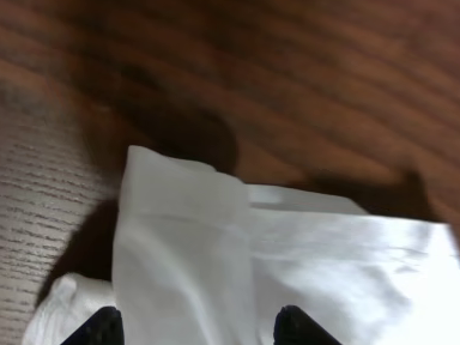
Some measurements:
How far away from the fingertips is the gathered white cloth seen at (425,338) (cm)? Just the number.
12.9
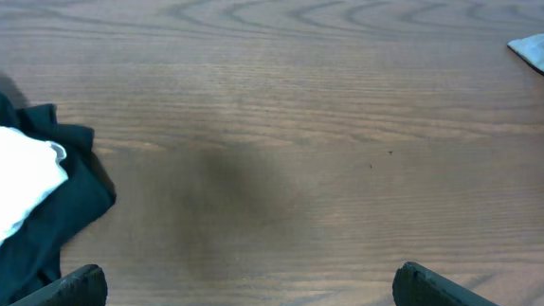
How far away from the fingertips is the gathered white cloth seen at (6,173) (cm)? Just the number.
26.2
